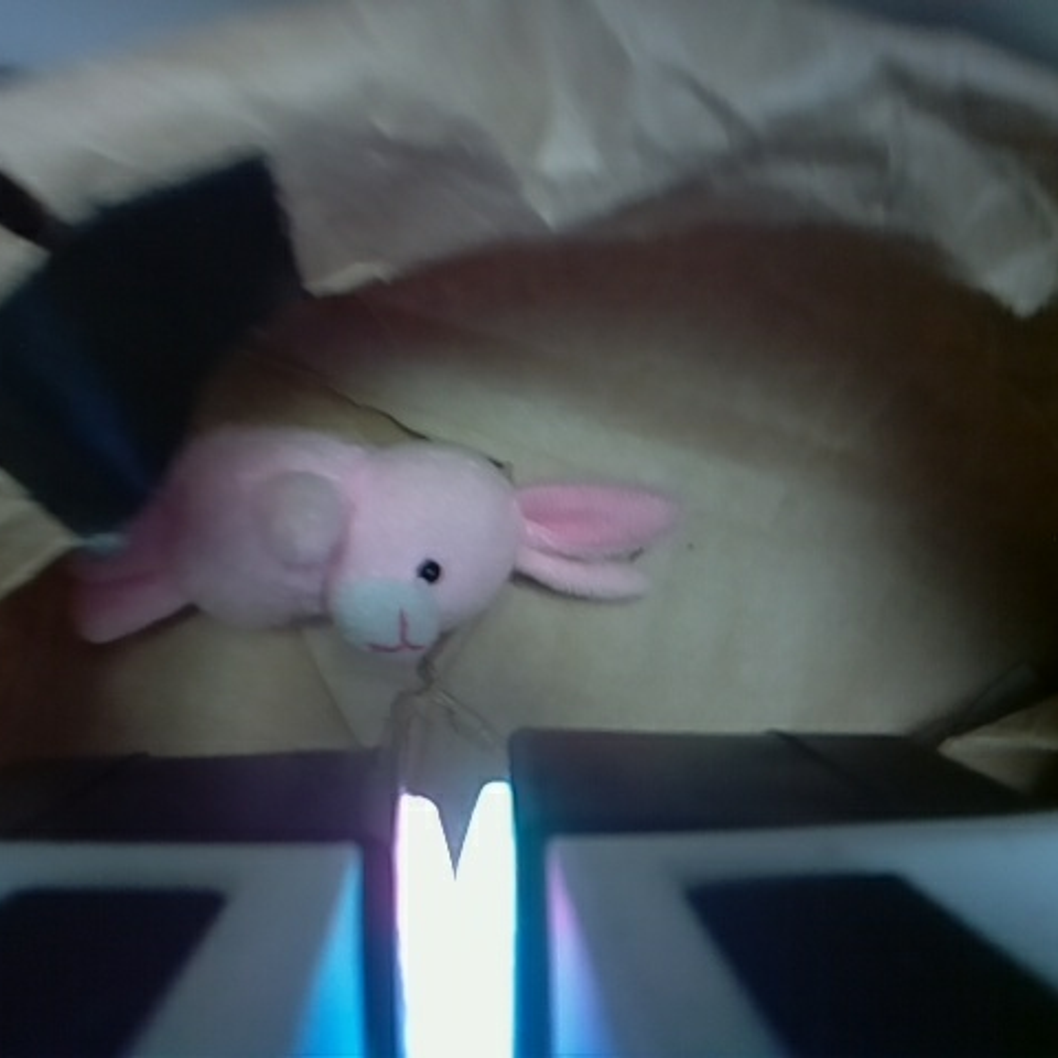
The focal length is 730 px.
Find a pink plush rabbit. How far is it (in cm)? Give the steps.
Pixel: (349, 541)
Edges: (367, 652), (384, 445)
Size in the image = sqrt((384 - 367)^2 + (652 - 445)^2) = 208 px
True size ≈ 3.6 cm
Distance from the camera = focal length * true size / size in the image = 730 * 3.6 / 208 = 12.6 cm
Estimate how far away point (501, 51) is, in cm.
6.3
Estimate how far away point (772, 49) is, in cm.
6.3
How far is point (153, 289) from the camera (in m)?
0.07
